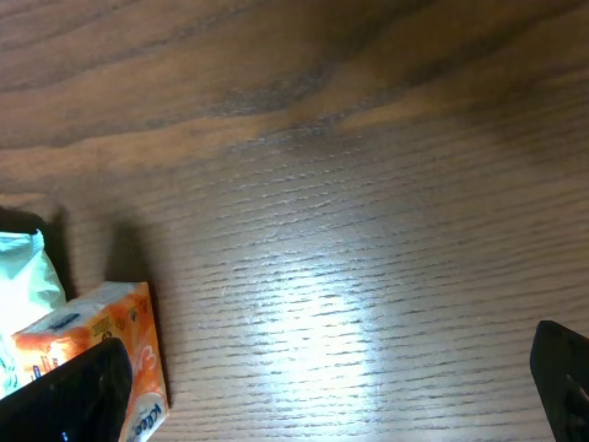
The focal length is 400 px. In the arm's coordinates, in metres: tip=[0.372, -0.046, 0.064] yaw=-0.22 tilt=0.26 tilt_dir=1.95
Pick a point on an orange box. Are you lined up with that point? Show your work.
Orange box: at (109, 313)
Where the gripper would land: (347, 265)
Gap right in the picture ≈ -0.092 m
Gap up in the picture ≈ -0.015 m
Picture right, in the arm's axes = (cos(yaw), sin(yaw)) = (cos(-0.22), sin(-0.22)) = (0.976, -0.218)
Picture up, in the arm's axes = (-sin(yaw), cos(yaw)) = (0.218, 0.976)
Move = gap right × picture right + gap up × picture up = -0.092 × (0.976, -0.218) + (-0.015) × (0.218, 0.976) = (-0.093, 0.005) m
New position = tip + move = (0.372, -0.046) + (-0.093, 0.005) = (0.279, -0.041) m
Distance to move = √((-0.093)² + 0.005²) = 0.093 m
Lined up (within 0.02 m)? 0.093 ≥ 0.02, so no
